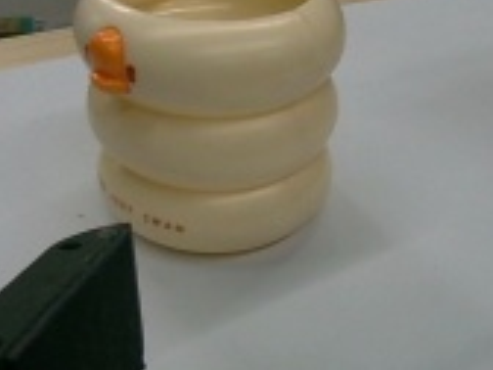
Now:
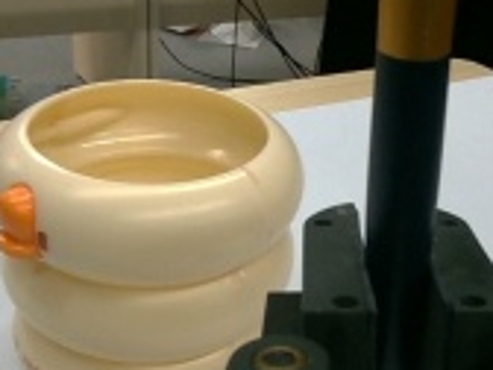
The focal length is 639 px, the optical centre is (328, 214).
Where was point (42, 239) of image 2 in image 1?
[130, 72]
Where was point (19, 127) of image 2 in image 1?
out of view
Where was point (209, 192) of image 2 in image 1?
[269, 29]
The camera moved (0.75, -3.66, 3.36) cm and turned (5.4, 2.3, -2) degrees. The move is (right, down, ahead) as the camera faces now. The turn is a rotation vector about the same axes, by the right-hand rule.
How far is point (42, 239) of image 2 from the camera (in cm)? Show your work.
Same point in image 1: (130, 72)
Lens distortion: small
Without the rotation = (130, 72) rotated by (-5.4, -2.3, 2) degrees = (109, 125)
Shift in y = 125 - 239 = -114 px
Pixels from centre = 125 - 214 = -89 px
Depth = (focal length × move down - pixels from centre × move ahead) / shift = (639 × (-3.66) - (-89) × 3.36) / (-114) = (-2338.74 - (-299.04)) / (-114) = -2039.7 / (-114) = 17.9 cm
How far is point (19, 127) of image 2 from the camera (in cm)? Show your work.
Same point in image 1: out of view, so can't triangulate
Depth ≈ 20.3 cm
